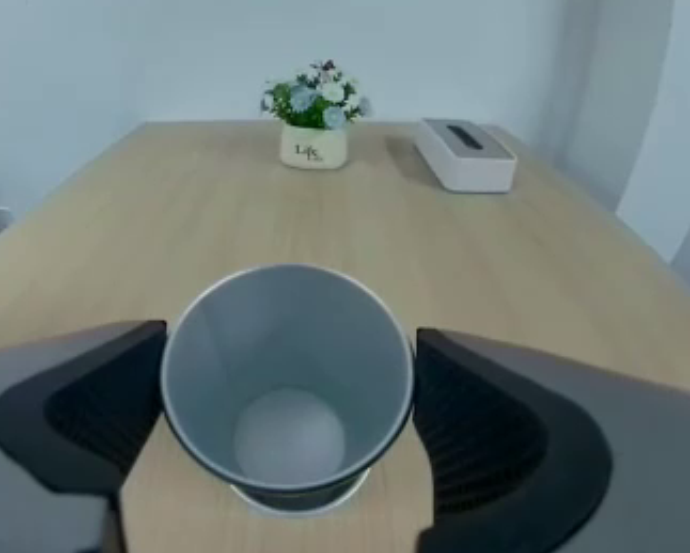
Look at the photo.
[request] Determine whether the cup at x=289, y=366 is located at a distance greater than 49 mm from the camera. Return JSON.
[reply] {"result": true}
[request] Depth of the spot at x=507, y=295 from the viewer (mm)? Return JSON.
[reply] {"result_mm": 383}
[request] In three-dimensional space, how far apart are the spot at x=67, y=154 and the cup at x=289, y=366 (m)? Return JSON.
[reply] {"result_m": 1.120}
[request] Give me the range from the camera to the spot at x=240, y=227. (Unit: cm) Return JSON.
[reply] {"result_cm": 42.8}
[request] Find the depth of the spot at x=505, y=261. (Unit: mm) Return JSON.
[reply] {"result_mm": 426}
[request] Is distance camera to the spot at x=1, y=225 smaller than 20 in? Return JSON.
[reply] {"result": false}
